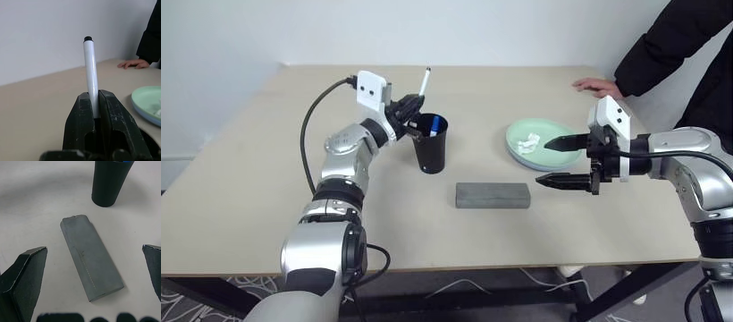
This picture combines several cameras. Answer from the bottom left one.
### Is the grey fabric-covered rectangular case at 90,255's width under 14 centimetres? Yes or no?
Yes

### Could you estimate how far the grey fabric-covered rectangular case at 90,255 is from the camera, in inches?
Roughly 9.4 inches

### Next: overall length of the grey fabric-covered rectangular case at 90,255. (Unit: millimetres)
Roughly 150 millimetres

